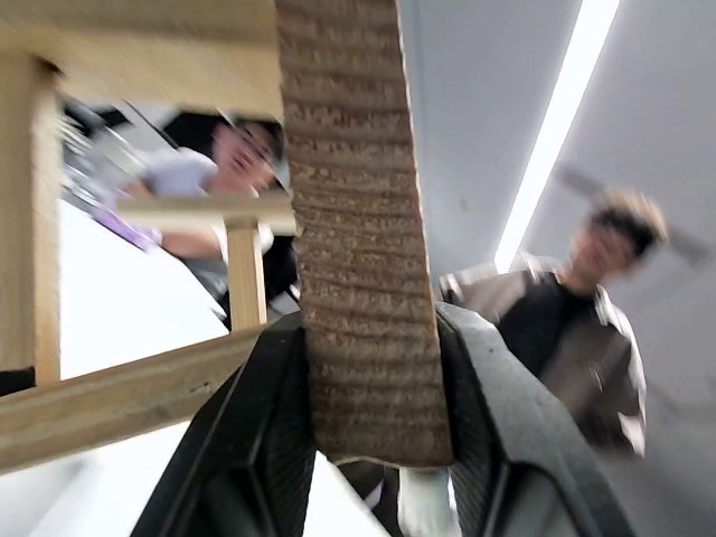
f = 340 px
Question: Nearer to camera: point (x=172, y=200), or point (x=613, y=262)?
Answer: Point (x=172, y=200), it seems.

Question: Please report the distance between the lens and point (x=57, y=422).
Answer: It's 101 millimeters away.

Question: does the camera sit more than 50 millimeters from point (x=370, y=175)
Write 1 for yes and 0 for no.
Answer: 1

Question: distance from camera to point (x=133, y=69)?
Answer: It's about 125 millimeters away.

